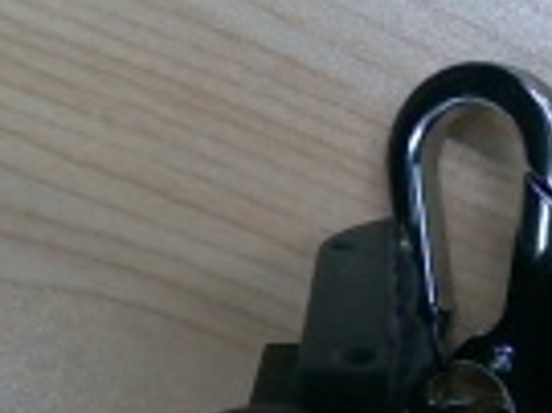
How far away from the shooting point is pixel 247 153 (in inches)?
4.52

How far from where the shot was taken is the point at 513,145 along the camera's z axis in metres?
0.106

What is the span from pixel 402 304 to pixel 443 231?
1.8cm

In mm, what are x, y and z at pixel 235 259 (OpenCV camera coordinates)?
(-5, 7, 115)

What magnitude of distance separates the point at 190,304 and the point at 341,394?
0.156 feet

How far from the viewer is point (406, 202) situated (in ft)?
0.320

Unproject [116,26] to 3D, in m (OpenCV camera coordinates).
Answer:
(-0.020, -0.023, 0.118)

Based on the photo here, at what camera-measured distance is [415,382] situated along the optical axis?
0.293 ft

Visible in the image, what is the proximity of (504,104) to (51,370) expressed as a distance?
0.067 metres

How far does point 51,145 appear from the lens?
0.390 ft

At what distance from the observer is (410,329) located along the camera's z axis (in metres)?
0.086

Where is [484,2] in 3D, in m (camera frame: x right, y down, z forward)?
(0.026, -0.026, 0.110)

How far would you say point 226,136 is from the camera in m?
0.115

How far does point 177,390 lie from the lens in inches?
4.55

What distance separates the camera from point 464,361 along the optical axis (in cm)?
9.1

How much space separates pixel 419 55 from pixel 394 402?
5.3 cm

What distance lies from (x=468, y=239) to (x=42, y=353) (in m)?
0.057
